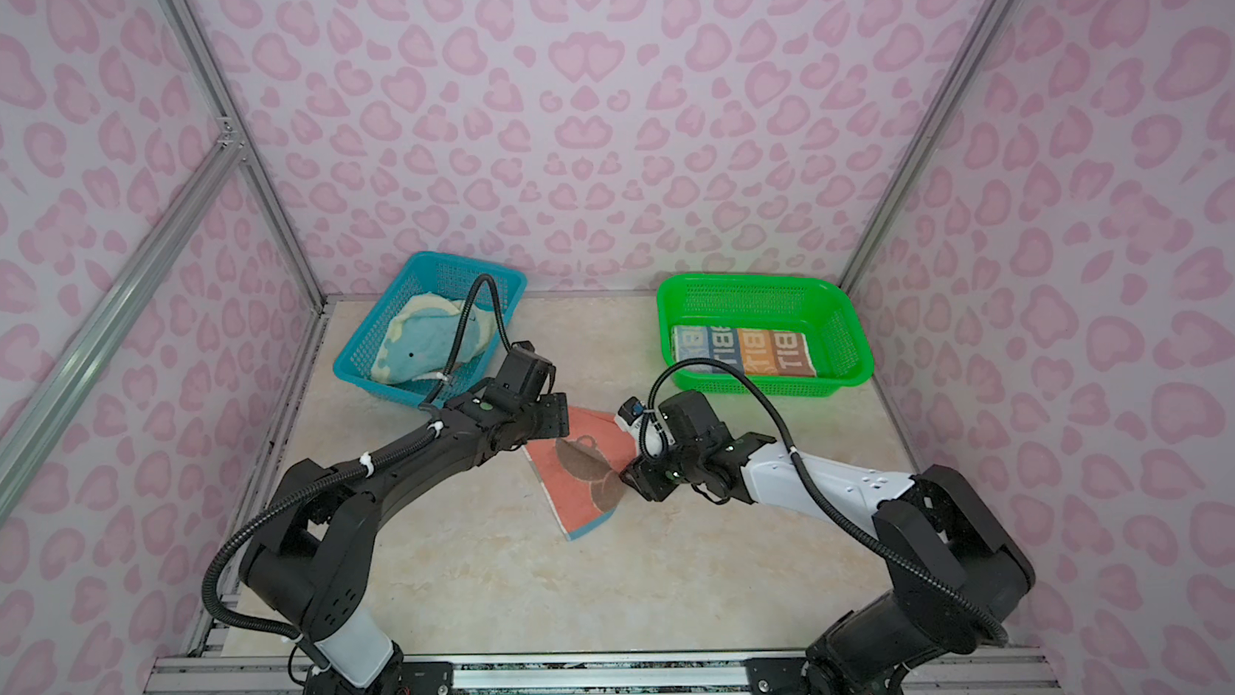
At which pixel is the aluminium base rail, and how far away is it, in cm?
(192, 689), 76.0 cm
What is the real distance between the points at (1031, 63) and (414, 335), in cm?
107.4
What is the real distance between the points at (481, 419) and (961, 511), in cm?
46.5
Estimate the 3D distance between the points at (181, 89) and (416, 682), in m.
0.93
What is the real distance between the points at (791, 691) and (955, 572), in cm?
40.8
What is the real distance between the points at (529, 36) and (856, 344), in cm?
79.1
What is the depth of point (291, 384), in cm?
114.6
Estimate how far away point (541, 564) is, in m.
0.86
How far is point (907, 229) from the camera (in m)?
1.06
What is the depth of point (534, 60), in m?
0.89
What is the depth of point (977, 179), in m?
0.87
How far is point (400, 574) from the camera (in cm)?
85.2
